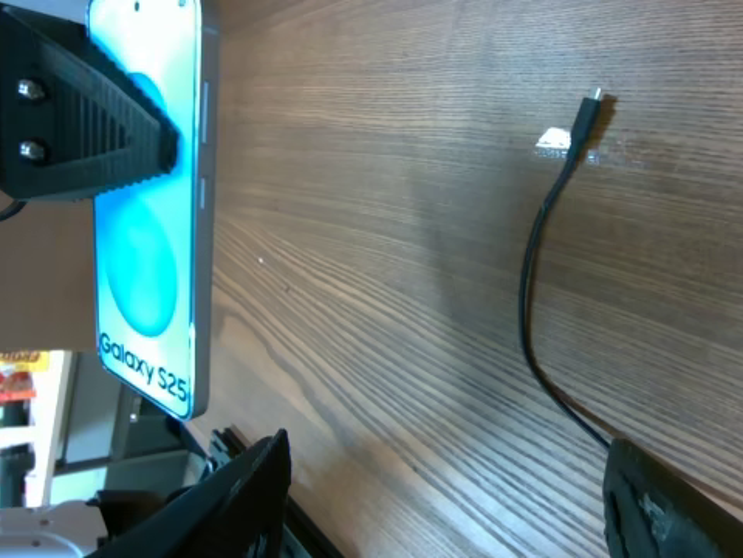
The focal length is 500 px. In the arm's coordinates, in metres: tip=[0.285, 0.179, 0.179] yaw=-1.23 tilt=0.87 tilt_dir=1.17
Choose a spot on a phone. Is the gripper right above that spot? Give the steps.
Phone: at (154, 36)
Spot straight below the gripper: (711, 385)
Error right in the image ~ -0.101 m
Error up in the image ~ 0.115 m
Image right, in the arm's axes = (cos(yaw), sin(yaw)) = (cos(-1.23), sin(-1.23)) = (0.334, -0.942)
Image up, in the arm's axes = (-sin(yaw), cos(yaw)) = (0.942, 0.334)
Move = error right * image right + error up * image up = -0.101 * (0.334, -0.942) + 0.115 * (0.942, 0.334) = (0.075, 0.134) m
Goal = tip + move = (0.285, 0.179) + (0.075, 0.134) = (0.360, 0.313) m
Length of the move = sqrt(0.075**2 + 0.134**2) = 0.154 m
Lined up (within 0.02 m)? 0.154 >= 0.02, so no
